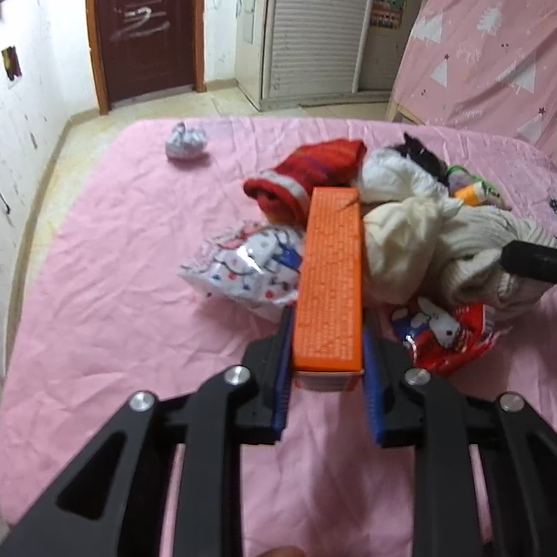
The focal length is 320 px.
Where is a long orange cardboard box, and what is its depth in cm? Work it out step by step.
Pixel: (329, 279)
Edge pixels: (299, 280), (363, 281)
Span in pixels = √((363 - 299)² + (281 - 280)²) = 64 px
Real span ≈ 2.4 cm
Distance = focal length × real span / span in pixels = 320 × 2.4 / 64 = 12.0 cm
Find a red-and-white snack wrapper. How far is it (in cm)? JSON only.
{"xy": [444, 334], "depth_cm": 14.1}
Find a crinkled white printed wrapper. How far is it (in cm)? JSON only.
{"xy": [245, 268], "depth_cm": 14.9}
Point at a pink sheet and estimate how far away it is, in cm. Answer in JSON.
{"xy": [118, 279], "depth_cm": 16.5}
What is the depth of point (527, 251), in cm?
13.8
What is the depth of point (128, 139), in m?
0.27
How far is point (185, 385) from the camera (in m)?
0.13
